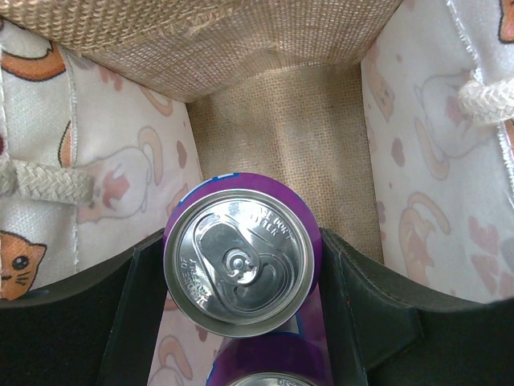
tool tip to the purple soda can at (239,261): 4.0 centimetres
